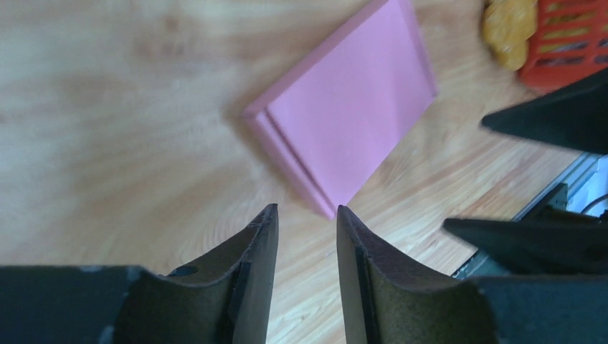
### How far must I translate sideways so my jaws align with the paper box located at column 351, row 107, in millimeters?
Right by 26 mm.

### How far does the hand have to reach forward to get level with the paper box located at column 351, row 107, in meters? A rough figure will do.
0.06 m.

